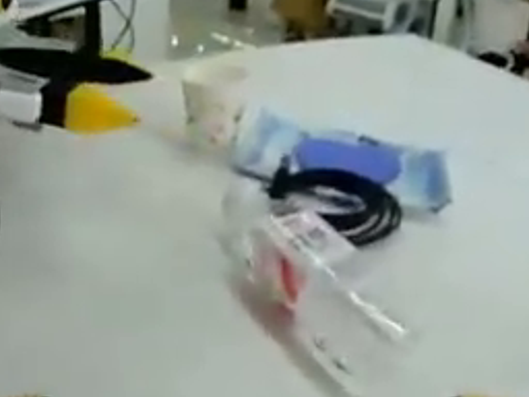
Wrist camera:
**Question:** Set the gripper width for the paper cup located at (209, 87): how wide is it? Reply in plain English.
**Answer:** To grasp the paper cup located at (209, 87), the gripper must open about 5.7 centimeters.

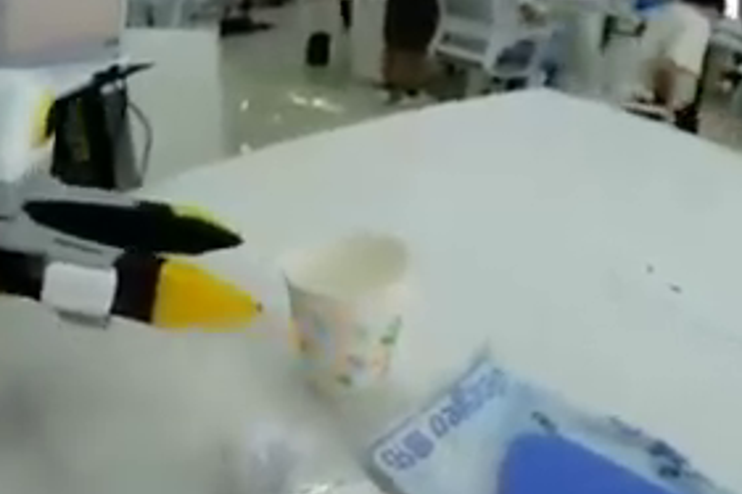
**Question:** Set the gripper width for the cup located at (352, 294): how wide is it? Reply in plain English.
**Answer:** To grasp the cup located at (352, 294), the gripper must open about 6.0 centimeters.

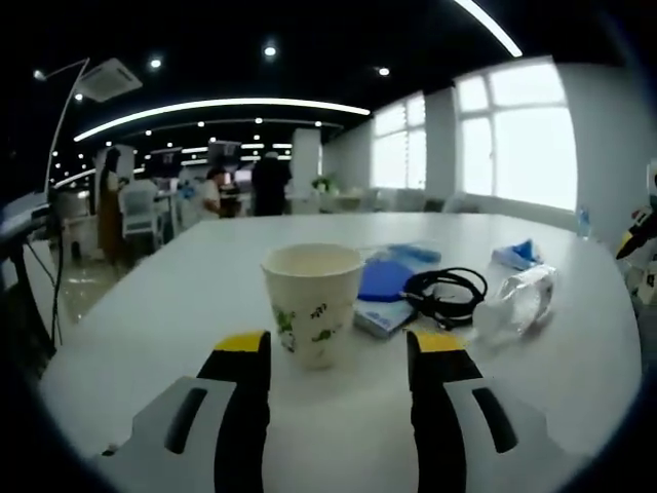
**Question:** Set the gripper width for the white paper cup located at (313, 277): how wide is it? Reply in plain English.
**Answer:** To grasp the white paper cup located at (313, 277), the gripper must open about 5.5 centimeters.

